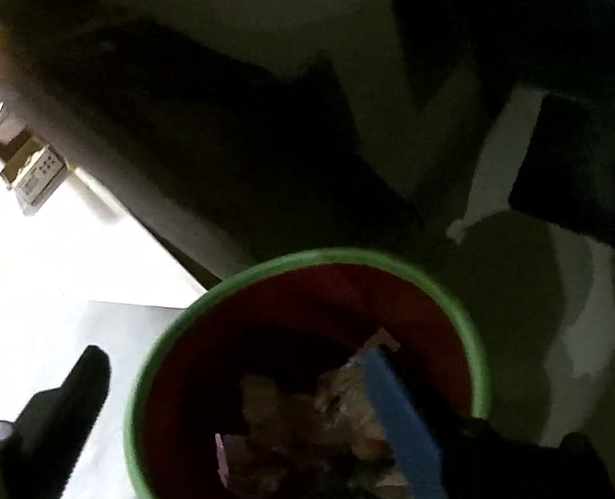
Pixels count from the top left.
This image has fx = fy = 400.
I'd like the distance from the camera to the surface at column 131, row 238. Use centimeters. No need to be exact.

Roughly 126 centimeters.

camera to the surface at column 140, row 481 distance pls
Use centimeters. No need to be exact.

Roughly 20 centimeters.

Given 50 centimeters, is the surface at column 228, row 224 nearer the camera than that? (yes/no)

Yes.

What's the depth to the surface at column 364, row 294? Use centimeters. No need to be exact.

Roughly 31 centimeters.

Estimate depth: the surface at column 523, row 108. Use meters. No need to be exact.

Roughly 0.98 meters.

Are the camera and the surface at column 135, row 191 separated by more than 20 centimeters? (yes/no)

Yes.

